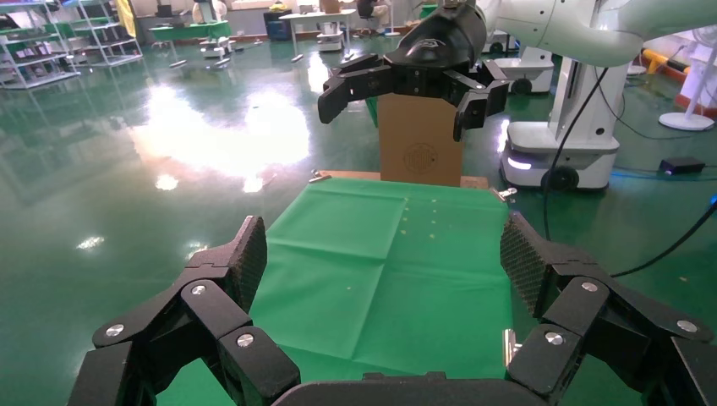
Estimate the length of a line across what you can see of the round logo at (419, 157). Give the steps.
True size ≈ 15.1 cm
Endpoints: (404, 154), (436, 162)
Size in the image = √((436 − 404)² + (162 − 154)²) = 33 px
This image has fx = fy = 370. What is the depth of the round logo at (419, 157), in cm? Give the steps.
Depth = focal length × true size ÷ size in the image = 370 × 15.1 ÷ 33 = 169.3 cm
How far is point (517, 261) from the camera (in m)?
0.140
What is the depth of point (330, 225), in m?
0.931
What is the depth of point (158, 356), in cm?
9.8
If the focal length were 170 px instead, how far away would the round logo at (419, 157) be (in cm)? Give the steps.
Depth = focal length × true size ÷ size in the image = 170 × 15.1 ÷ 33 = 77.8 cm
